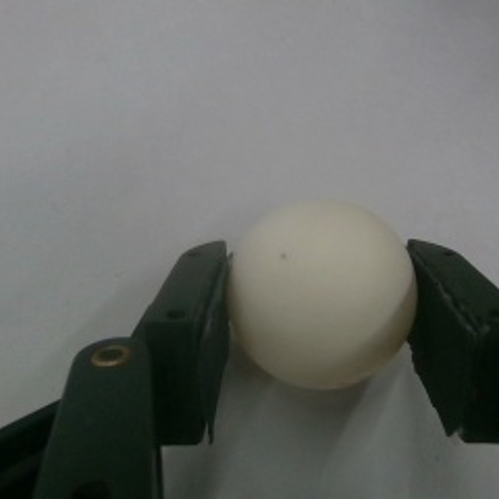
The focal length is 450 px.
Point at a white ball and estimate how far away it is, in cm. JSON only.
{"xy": [323, 279], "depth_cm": 7.1}
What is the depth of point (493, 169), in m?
0.16
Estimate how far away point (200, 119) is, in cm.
15.3
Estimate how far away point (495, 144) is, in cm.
17.0
